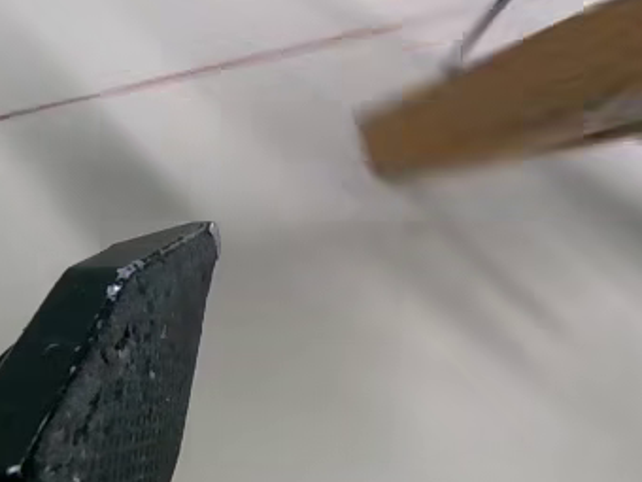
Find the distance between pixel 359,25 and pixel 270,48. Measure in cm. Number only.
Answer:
7.5
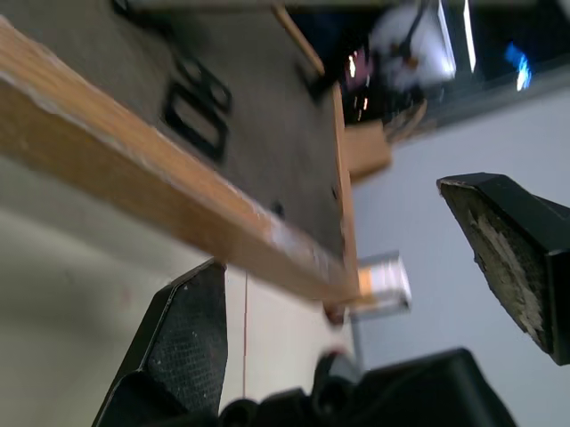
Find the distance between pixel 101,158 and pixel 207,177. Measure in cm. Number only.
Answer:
2.5
